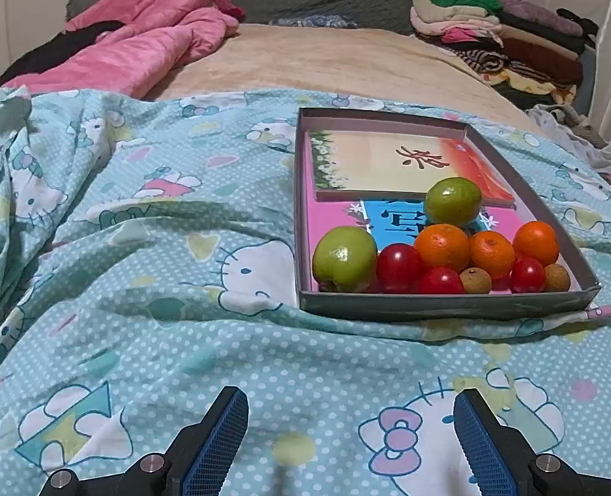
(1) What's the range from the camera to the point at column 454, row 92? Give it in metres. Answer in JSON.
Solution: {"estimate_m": 0.679}
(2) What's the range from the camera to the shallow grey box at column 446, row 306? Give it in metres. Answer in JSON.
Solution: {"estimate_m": 0.188}
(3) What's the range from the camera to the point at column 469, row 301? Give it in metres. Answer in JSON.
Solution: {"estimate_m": 0.185}
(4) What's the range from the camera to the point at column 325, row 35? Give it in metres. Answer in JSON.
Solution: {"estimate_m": 1.197}
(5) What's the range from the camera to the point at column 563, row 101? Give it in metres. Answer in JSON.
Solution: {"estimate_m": 1.300}
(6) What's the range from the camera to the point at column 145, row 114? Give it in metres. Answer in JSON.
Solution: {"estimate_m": 0.424}
